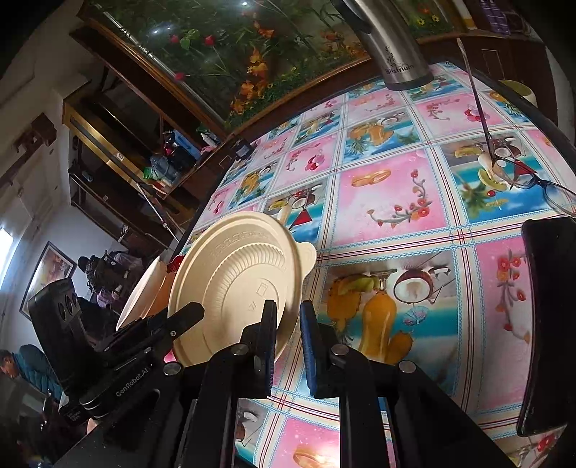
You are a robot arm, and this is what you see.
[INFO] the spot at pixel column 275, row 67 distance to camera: 1.01 meters
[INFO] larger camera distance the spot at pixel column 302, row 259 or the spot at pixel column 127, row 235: the spot at pixel column 127, row 235
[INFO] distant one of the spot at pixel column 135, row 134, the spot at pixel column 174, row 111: the spot at pixel column 135, row 134
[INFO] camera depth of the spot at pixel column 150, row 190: 2.01 meters
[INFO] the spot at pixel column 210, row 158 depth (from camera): 1.51 meters
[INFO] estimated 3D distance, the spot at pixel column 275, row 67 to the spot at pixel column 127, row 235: 3.91 meters
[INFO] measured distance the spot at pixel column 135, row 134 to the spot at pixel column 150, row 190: 0.67 meters
